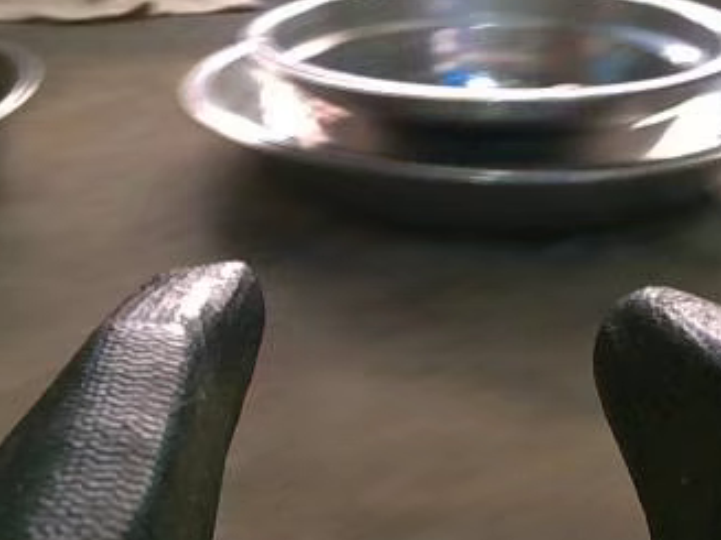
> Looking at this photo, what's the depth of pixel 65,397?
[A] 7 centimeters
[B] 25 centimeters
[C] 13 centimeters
[A] 7 centimeters
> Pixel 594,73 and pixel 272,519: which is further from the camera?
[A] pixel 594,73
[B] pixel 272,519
[A] pixel 594,73
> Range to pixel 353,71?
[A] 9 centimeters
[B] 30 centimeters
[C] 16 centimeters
[B] 30 centimeters
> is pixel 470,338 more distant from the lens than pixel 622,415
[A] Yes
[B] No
[A] Yes
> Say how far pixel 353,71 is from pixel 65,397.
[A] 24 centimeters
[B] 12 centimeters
[A] 24 centimeters
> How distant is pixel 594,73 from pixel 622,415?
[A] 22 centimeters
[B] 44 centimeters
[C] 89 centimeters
[A] 22 centimeters
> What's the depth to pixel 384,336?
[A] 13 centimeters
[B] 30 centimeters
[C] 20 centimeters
[C] 20 centimeters
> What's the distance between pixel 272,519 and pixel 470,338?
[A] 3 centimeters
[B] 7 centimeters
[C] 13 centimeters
[B] 7 centimeters
